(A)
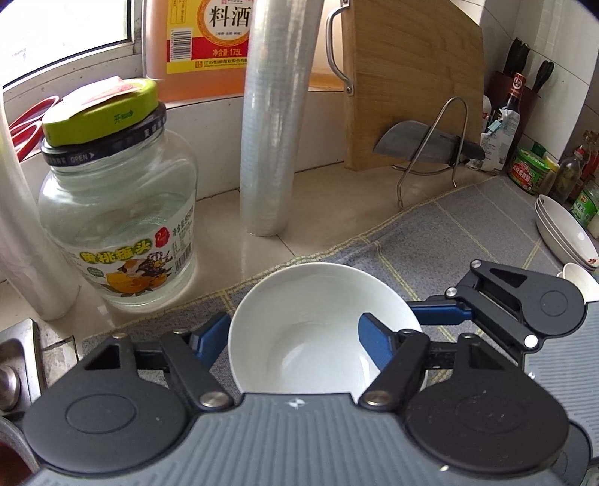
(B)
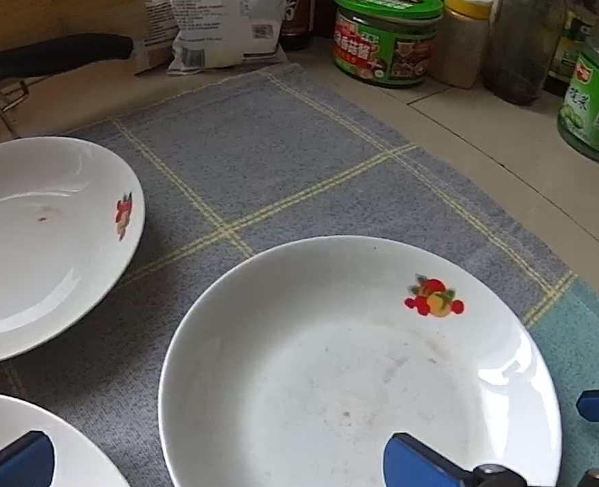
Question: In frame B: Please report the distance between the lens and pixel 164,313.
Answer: Approximately 25.8 cm

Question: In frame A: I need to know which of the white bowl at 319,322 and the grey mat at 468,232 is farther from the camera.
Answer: The grey mat

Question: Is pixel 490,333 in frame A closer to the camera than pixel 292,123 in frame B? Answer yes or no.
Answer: Yes

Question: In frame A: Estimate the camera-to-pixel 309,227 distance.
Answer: Approximately 27.9 cm

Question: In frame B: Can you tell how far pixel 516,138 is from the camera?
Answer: Approximately 43.3 cm

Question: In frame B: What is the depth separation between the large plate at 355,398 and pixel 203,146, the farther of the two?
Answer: Approximately 14.2 cm

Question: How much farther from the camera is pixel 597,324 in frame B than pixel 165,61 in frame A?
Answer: 10.3 cm

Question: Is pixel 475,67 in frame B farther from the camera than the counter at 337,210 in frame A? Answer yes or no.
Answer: Yes

